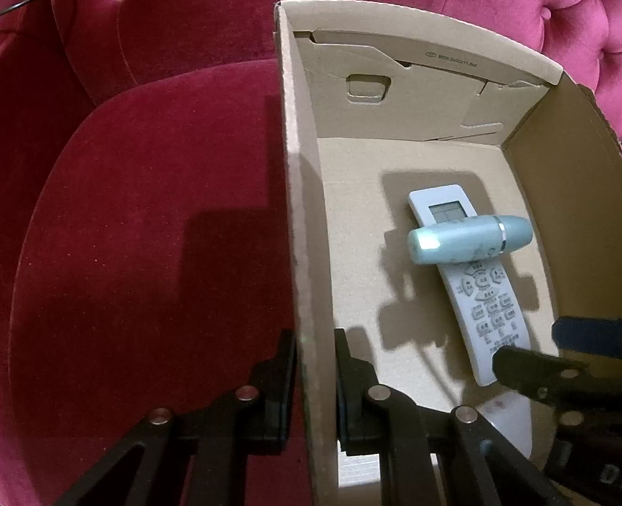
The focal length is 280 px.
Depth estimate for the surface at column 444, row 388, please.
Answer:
15.0 cm
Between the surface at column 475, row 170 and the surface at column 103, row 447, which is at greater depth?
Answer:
the surface at column 475, row 170
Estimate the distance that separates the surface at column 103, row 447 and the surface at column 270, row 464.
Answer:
12.2 cm
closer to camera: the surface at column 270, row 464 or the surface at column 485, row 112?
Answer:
the surface at column 270, row 464
